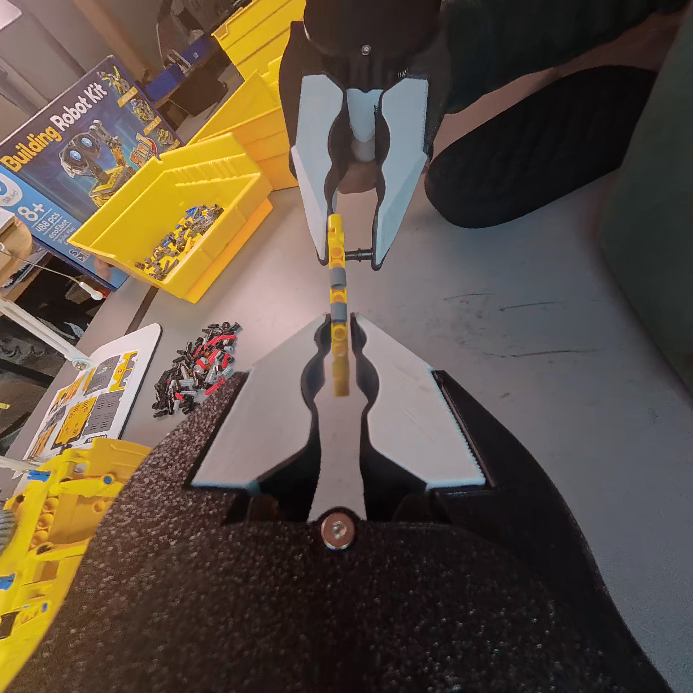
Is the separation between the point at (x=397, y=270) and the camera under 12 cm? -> No
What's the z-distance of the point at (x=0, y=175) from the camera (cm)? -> ~42.0 cm
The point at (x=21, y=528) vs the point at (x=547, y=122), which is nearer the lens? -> The point at (x=21, y=528)
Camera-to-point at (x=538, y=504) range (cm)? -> ~6.0 cm
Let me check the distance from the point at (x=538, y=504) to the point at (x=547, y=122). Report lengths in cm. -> ~31.7 cm
